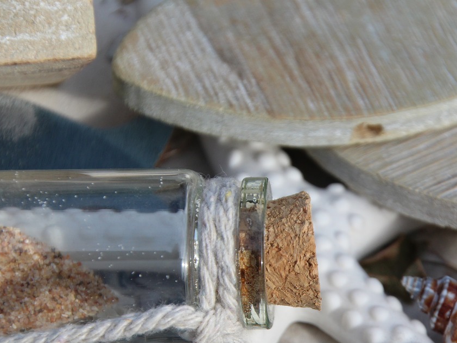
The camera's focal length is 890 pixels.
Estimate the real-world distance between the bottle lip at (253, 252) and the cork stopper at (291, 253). 5 mm.
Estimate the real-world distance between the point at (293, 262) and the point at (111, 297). 28 mm.
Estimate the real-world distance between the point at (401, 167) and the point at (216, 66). 39 mm.
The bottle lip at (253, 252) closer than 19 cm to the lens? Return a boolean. True
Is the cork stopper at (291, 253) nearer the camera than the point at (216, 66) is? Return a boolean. True
